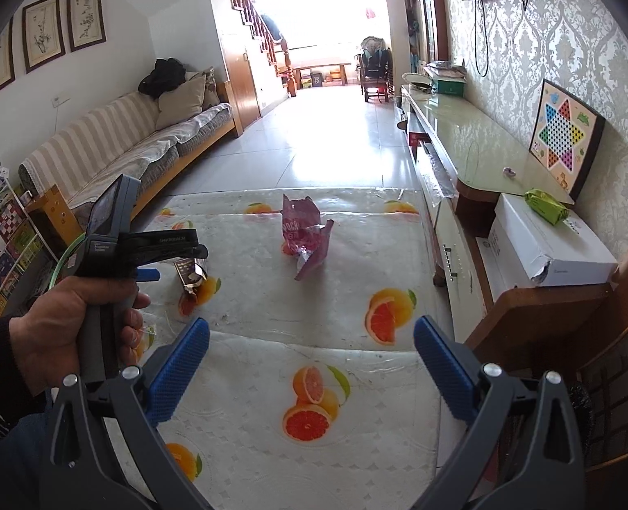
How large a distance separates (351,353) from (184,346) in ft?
0.604

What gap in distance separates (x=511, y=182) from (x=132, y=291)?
0.757 m

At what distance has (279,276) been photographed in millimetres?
320

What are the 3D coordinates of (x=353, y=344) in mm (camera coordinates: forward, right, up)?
(242, 40, -90)

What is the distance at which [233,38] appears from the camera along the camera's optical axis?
1766mm

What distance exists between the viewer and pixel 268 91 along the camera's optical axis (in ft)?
9.054

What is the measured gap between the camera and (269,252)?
35.6 cm

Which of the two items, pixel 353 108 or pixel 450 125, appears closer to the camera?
pixel 450 125

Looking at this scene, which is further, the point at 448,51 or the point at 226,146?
the point at 226,146

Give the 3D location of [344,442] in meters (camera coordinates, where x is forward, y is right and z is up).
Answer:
(0.172, 0.027, -0.162)

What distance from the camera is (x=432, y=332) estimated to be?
92 mm

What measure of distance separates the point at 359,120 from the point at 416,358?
2.354 m

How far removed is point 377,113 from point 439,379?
271.3 centimetres

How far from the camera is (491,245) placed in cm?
51.3

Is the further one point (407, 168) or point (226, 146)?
point (226, 146)

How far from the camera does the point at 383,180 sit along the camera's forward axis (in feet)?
4.243

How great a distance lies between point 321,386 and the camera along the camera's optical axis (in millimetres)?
214
